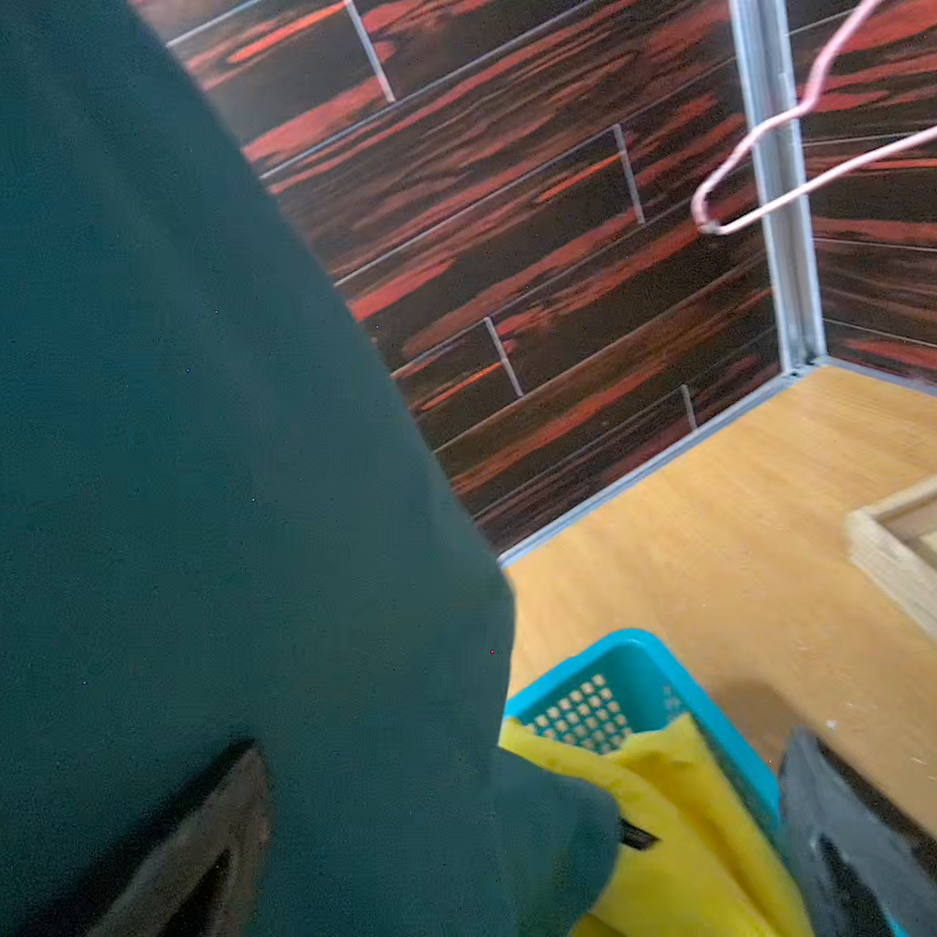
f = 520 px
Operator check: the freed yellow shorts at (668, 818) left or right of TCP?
Right
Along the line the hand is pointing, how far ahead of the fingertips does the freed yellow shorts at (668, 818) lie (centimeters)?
About 11.2 cm
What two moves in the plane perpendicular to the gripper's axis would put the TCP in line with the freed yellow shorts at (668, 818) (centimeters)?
8.3 cm to the right and 19.8 cm down
